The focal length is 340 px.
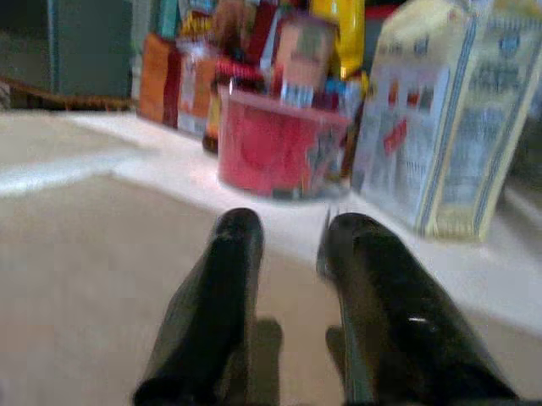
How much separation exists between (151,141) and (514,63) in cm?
36.9

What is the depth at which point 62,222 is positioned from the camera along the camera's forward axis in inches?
7.51

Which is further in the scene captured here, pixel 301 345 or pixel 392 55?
pixel 392 55

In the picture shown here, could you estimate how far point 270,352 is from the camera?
0.13m

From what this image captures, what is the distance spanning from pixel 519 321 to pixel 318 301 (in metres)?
0.13

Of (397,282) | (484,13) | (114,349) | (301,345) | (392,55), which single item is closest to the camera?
(397,282)

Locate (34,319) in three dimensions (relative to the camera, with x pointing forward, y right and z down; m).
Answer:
(0.123, -0.086, 0.044)

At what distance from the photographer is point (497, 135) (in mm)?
280

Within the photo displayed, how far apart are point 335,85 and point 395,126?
10.1 centimetres

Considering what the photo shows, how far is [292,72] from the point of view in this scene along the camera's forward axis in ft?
1.05

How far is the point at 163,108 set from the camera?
1.649 feet

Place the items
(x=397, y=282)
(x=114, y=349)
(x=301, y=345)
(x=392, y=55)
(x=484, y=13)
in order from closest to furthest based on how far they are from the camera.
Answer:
1. (x=397, y=282)
2. (x=114, y=349)
3. (x=301, y=345)
4. (x=484, y=13)
5. (x=392, y=55)

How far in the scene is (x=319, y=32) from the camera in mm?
306

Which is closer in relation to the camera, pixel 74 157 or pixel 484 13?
pixel 484 13

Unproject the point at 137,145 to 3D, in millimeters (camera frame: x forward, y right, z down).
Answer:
(382, -151, -61)

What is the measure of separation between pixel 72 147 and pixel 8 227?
0.17 m

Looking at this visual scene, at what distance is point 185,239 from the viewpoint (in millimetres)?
203

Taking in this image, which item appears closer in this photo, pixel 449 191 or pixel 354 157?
pixel 449 191

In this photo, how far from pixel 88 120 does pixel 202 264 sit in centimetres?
44.9

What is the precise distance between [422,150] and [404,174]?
0.03 m

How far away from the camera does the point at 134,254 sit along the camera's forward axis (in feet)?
0.58

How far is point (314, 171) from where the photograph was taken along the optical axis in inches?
12.11

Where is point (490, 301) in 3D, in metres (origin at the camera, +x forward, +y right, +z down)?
(0.215, 0.141, 0.065)
